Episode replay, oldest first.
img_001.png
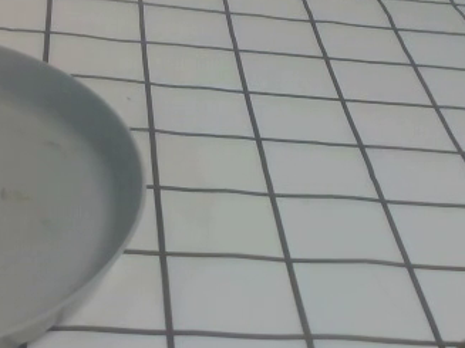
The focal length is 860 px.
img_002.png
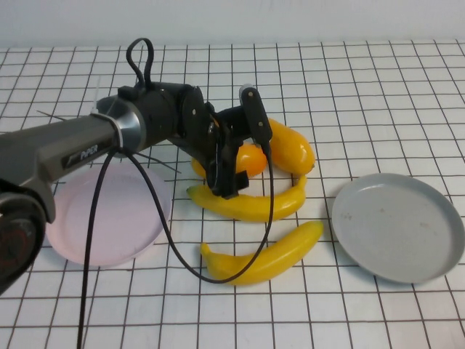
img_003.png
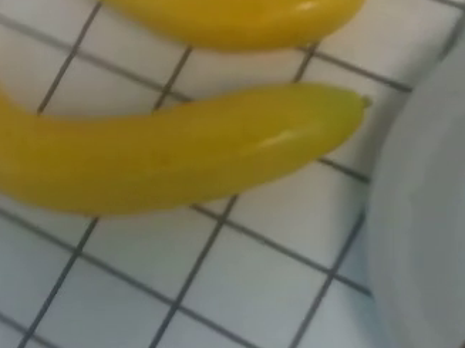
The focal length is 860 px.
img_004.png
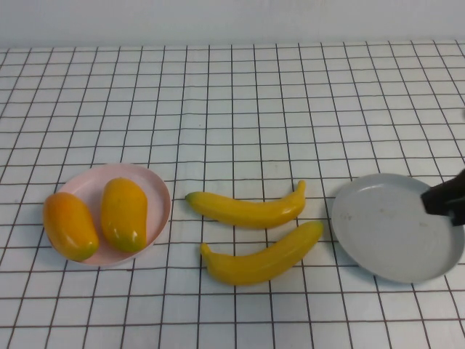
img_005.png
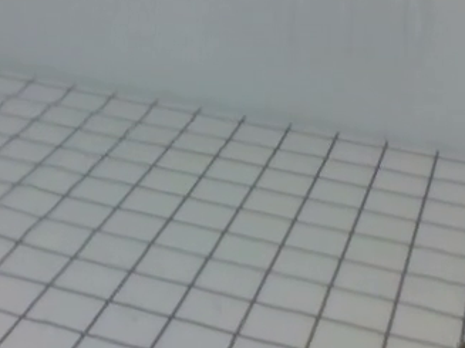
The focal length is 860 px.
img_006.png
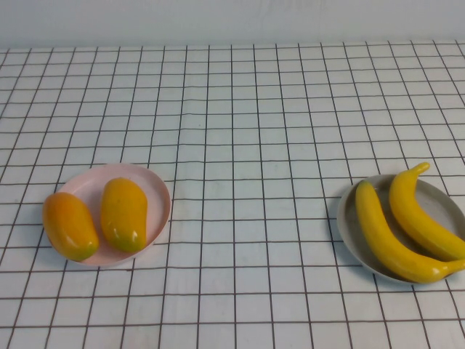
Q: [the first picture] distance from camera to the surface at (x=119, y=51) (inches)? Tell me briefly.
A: The surface at (x=119, y=51) sits about 17.1 inches away.
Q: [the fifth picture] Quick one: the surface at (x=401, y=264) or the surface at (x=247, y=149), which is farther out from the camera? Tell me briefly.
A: My answer is the surface at (x=247, y=149).
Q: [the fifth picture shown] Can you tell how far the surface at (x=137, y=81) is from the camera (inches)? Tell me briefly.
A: Depth: 36.3 inches.
